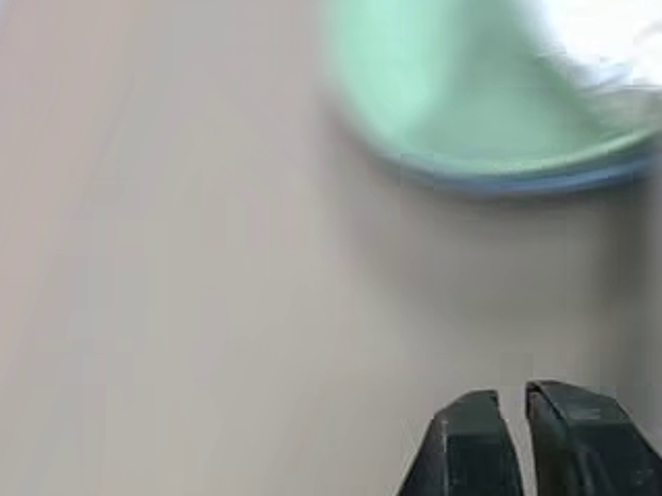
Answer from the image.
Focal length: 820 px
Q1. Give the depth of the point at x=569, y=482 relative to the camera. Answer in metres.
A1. 0.071

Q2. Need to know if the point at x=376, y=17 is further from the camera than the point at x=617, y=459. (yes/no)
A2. yes

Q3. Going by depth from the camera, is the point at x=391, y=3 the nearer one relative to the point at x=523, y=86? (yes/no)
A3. no

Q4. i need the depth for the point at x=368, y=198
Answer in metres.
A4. 0.265

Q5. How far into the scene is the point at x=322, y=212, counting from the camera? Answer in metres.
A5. 0.278

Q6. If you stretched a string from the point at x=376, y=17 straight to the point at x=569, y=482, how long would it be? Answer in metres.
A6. 0.232

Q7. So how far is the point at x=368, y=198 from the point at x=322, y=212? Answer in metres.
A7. 0.020

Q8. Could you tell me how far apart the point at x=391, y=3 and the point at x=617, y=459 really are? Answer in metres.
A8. 0.233

